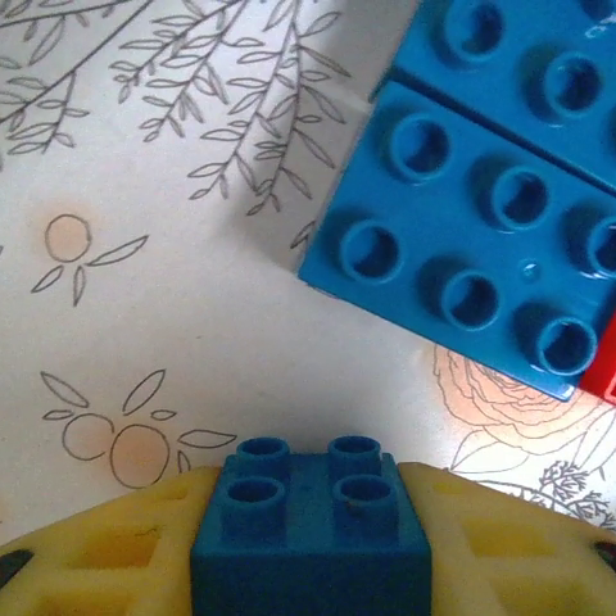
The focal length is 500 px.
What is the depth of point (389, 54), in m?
0.09
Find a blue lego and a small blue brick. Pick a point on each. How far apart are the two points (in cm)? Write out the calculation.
Blue lego: pixel (316, 535), depth ≈ 6.7 cm
Small blue brick: pixel (596, 84), depth ≈ 7.0 cm
Difference across the image ≈ 7.4 cm
Depth difference = 7.0 - 6.7 = 0.3 cm
Distance = sqrt(difference across the image^2 + depth difference^2) = sqrt(7.4^2 + 0.3^2) = 7.4 cm
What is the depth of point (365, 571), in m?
0.06
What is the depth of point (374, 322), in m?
0.09
